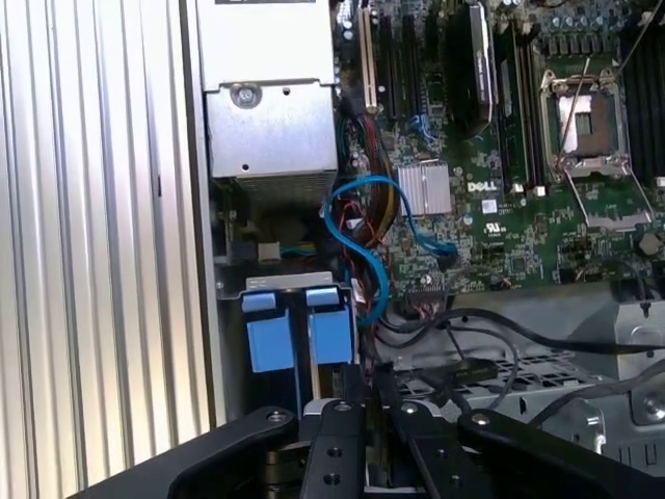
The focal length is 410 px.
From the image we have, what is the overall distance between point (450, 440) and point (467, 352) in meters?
0.303

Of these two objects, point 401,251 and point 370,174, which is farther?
point 401,251

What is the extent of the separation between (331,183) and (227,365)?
114mm

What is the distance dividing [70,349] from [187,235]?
138mm

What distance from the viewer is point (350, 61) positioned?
0.350 m

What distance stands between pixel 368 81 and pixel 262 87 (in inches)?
6.59

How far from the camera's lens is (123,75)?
36.0cm

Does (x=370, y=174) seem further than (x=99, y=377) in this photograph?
No

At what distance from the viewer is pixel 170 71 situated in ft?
1.191

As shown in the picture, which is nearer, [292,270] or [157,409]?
[292,270]

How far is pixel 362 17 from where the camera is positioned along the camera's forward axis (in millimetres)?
343

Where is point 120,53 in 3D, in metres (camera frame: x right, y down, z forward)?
(-0.187, -0.178, 0.360)

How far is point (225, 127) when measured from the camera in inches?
7.90

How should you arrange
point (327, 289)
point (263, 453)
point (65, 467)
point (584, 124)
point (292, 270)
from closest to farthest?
point (263, 453), point (327, 289), point (292, 270), point (65, 467), point (584, 124)

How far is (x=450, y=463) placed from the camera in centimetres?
7.7

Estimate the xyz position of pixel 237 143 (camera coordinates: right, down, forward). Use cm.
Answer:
(-4.6, -5.4, 20.1)

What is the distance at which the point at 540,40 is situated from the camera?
36.4cm

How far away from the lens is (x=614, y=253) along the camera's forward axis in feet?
1.212

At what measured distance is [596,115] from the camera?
14.52 inches

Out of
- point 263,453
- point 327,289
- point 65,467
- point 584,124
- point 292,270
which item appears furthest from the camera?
point 584,124

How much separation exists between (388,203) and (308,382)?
133 mm

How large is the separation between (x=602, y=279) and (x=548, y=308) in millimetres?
53

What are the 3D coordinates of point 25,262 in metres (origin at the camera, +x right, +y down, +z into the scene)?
(-0.260, 0.006, 0.345)
